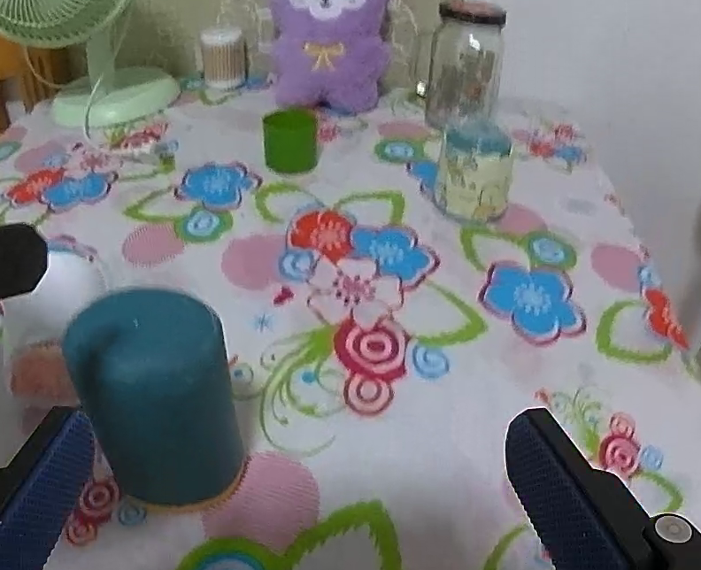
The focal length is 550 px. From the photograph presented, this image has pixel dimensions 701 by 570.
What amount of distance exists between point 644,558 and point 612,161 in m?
0.756

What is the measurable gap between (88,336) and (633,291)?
379 millimetres

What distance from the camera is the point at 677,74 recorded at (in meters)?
0.617

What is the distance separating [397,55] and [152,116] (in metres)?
0.317

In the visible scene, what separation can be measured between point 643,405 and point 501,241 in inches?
7.04

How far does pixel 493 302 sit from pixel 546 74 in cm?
43.0

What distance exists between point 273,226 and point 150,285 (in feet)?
0.363

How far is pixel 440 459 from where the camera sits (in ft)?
0.902

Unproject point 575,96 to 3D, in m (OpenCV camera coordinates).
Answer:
(0.308, -0.248, 0.659)

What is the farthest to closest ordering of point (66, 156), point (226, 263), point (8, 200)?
point (66, 156) → point (8, 200) → point (226, 263)

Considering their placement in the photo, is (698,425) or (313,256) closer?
(698,425)

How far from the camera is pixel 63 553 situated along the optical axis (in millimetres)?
214

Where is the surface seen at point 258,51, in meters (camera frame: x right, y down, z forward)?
(-0.117, -0.308, 0.667)

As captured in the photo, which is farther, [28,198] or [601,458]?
[28,198]

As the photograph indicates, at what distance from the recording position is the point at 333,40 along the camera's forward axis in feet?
1.822

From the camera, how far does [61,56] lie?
0.660 meters

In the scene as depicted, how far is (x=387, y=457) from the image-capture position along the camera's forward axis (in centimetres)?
27.5

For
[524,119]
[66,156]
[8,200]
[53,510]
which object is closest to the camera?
[53,510]

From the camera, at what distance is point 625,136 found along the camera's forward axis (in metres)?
0.684

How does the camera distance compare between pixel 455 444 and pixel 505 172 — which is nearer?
pixel 455 444

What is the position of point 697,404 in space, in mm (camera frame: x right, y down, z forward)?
(233, 80, 304)

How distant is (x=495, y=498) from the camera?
10.14 inches

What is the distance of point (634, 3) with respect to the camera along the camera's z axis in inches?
22.42
